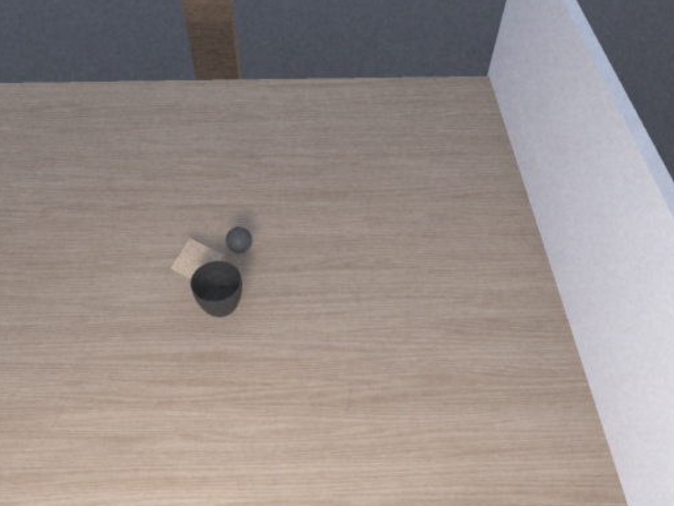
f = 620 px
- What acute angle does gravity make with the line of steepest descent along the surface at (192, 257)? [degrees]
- 71 deg
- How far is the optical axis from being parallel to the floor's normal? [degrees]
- 39 deg
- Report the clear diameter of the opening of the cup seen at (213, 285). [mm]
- 71 millimetres
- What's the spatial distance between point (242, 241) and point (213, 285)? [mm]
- 82 millimetres
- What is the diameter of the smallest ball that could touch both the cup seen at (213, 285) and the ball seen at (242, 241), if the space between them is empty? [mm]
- 52 millimetres
